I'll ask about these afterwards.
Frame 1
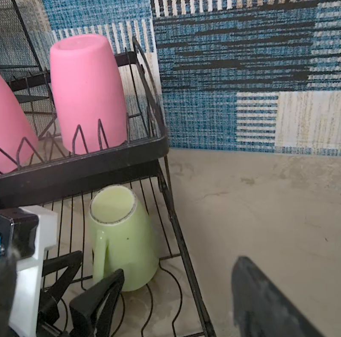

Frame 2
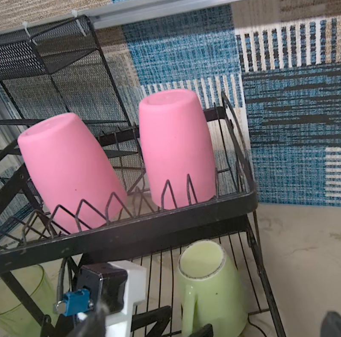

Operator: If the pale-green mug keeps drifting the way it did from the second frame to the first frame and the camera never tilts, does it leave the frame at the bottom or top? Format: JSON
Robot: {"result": "top"}
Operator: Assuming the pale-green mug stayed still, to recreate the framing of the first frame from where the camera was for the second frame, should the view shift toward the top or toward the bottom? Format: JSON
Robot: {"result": "toward the bottom"}
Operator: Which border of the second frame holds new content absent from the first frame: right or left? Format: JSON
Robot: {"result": "left"}
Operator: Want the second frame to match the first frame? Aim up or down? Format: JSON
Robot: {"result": "down"}
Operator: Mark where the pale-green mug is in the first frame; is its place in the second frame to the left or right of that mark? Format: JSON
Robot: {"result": "right"}
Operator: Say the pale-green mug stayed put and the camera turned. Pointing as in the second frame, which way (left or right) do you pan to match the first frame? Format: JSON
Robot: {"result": "right"}
